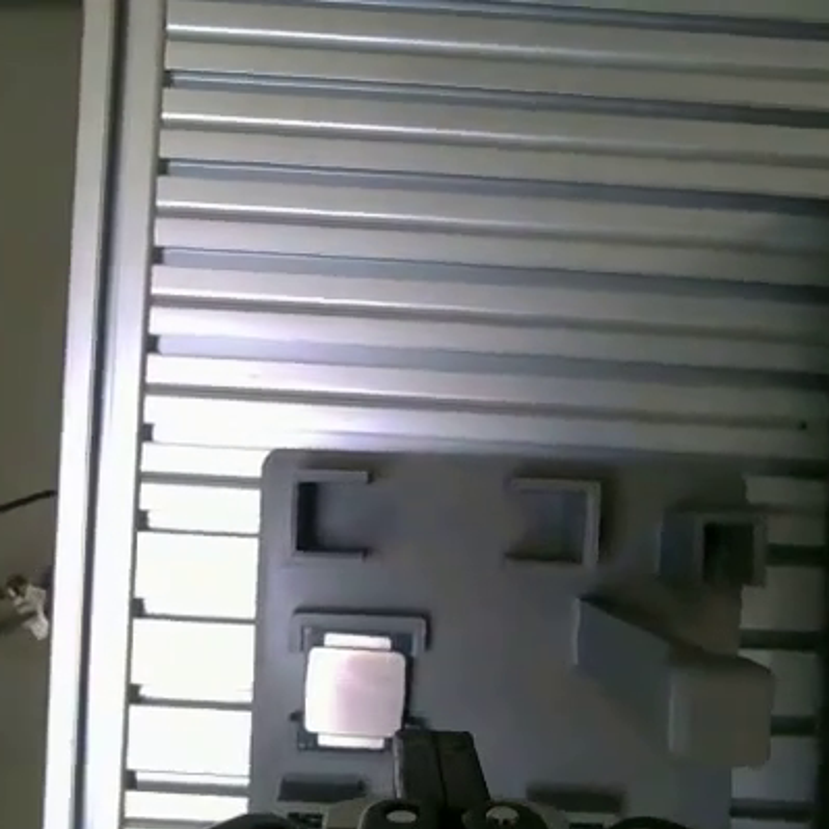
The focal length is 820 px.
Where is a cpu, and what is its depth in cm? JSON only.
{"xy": [352, 694], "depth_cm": 35.2}
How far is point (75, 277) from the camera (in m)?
0.37
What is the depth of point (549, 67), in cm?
36.8
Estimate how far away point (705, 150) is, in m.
0.37
